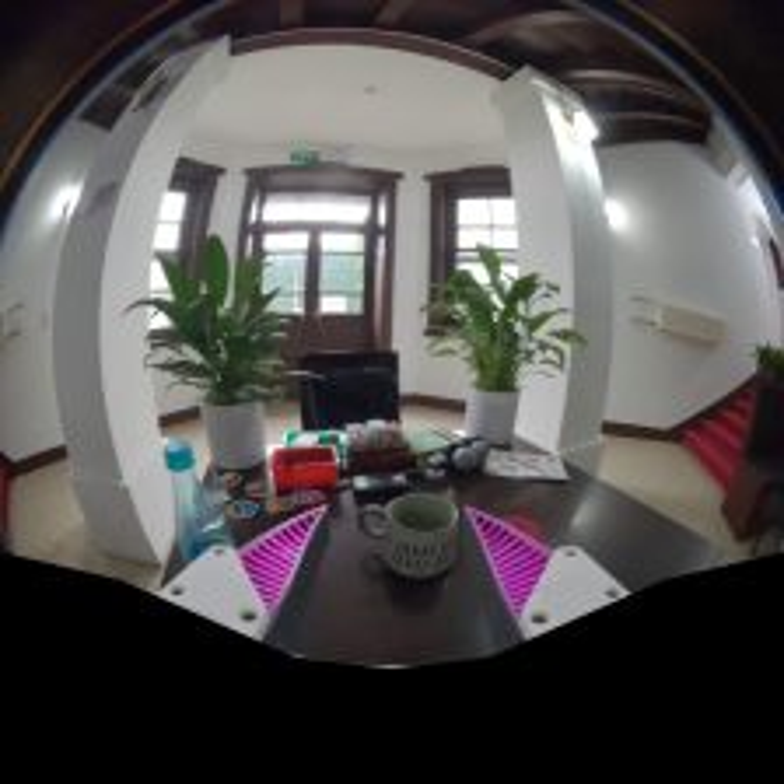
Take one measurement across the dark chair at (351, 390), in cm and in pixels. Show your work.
Real span ≈ 38.0 cm
Edges: (302, 390), (397, 390)
Span in the image = 397 - 302 = 95 px
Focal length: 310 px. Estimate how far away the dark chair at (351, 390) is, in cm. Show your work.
Depth = focal length * real span / span in the image = 310 * 38.0 / 95 = 124.0 cm
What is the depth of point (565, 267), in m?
1.197
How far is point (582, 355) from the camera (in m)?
1.270
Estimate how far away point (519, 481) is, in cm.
62.2
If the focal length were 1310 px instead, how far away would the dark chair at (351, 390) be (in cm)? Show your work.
Depth = focal length * real span / span in the image = 1310 * 38.0 / 95 = 524.0 cm
